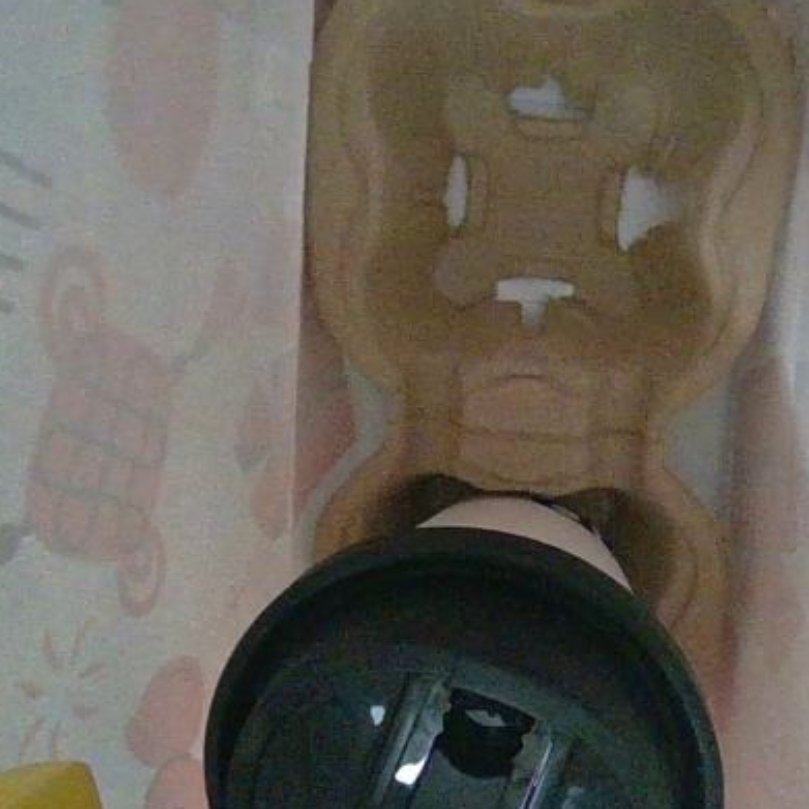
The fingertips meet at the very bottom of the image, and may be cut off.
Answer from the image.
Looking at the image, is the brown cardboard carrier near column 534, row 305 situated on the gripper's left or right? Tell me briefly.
Should be right.

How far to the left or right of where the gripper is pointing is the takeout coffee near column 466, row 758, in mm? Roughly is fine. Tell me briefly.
Around 4 mm left.

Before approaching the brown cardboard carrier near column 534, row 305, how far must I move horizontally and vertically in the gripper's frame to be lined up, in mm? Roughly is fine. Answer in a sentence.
Shift 14 mm right and 20 mm up.

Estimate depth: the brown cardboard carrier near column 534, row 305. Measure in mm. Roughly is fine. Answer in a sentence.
That's 234 mm.

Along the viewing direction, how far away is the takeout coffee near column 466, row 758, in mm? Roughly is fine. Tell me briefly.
Close to 120 mm.

